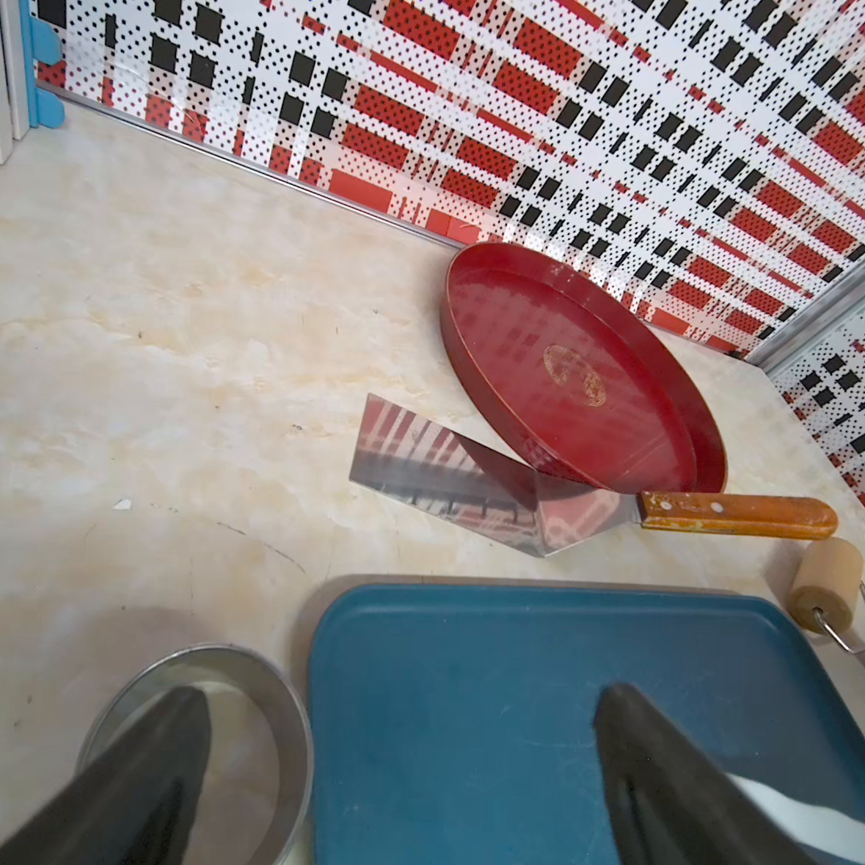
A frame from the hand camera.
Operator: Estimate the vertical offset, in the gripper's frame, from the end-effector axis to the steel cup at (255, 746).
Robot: 0.10 metres down.
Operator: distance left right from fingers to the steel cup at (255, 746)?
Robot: 0.05 metres left.
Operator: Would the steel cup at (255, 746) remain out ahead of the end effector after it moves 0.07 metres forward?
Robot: No.
